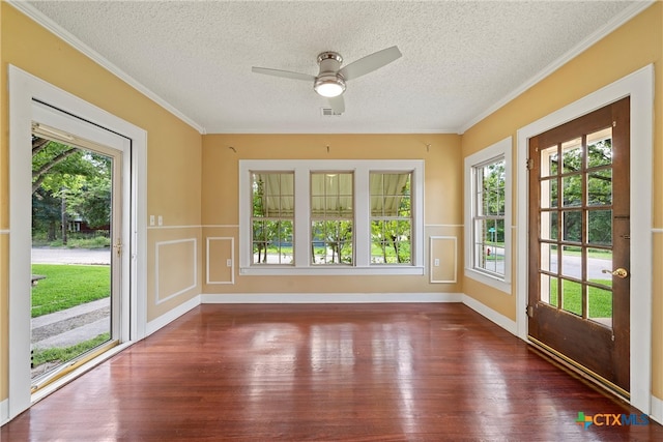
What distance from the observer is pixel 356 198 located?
426 centimetres

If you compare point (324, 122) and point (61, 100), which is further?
point (324, 122)

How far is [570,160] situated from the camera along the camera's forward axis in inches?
95.3

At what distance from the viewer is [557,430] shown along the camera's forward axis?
1683mm

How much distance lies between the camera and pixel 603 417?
178 centimetres

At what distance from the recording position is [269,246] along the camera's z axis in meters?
4.42

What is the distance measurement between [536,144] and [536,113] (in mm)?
291

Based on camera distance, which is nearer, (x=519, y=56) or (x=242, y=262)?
(x=519, y=56)

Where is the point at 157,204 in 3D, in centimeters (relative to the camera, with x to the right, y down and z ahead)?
(-195, -19, 323)

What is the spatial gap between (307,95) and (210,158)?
6.43ft

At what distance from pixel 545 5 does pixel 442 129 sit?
2.44m

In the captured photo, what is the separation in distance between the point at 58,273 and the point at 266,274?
236 cm

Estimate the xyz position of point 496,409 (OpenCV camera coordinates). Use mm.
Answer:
(1066, 1217, 1859)

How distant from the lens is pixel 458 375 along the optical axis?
7.42 feet

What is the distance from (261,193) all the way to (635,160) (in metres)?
3.95

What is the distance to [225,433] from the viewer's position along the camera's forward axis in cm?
166

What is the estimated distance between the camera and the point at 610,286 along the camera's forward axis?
2051 mm

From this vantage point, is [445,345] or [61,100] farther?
[445,345]

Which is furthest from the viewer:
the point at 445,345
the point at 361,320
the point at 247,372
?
the point at 361,320

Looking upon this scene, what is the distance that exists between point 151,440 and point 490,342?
2890 millimetres

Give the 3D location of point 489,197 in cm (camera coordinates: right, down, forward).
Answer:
(206, -31, 377)

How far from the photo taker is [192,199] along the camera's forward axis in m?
3.98

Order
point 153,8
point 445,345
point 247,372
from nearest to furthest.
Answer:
point 153,8, point 247,372, point 445,345
